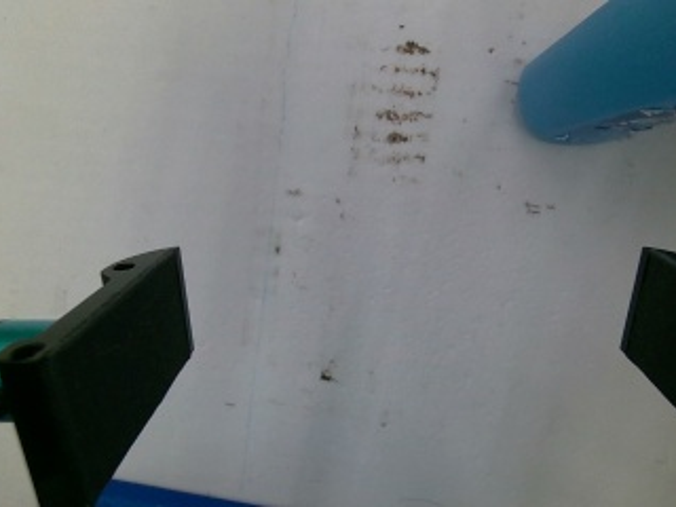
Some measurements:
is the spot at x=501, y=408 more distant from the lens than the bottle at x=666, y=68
yes
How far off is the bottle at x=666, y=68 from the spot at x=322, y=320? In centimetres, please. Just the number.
18.8
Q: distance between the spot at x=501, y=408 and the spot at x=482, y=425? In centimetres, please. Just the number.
1.5
